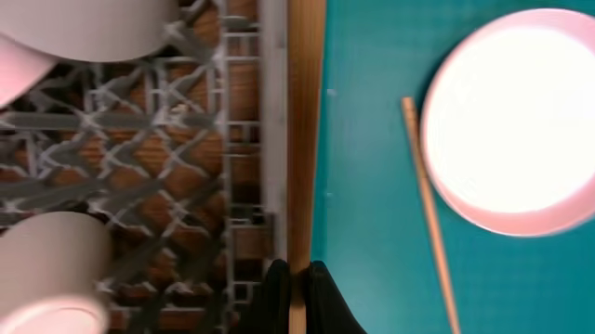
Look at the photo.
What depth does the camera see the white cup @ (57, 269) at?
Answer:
189 mm
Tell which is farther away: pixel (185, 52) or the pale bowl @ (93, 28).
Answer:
pixel (185, 52)
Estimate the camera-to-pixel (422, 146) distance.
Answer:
267 mm
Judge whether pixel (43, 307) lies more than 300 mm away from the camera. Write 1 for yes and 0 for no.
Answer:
0
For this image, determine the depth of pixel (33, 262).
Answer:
190 mm
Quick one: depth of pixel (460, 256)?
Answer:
286 mm
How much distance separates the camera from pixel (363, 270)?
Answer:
288 mm
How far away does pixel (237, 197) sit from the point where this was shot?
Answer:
271 mm
